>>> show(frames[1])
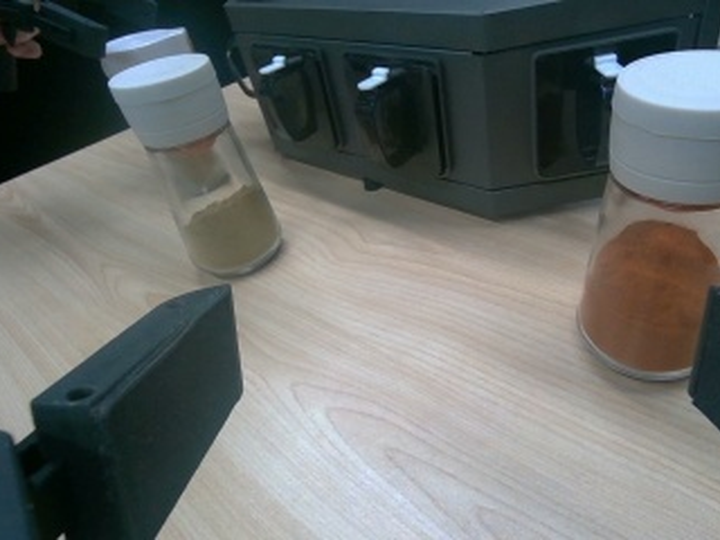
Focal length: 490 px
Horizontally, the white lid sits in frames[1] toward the left.
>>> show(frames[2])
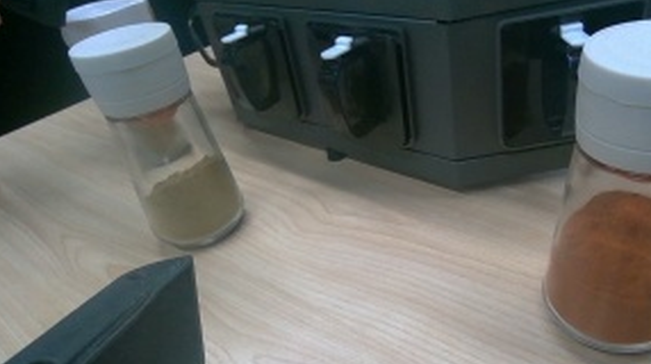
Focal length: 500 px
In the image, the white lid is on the left.
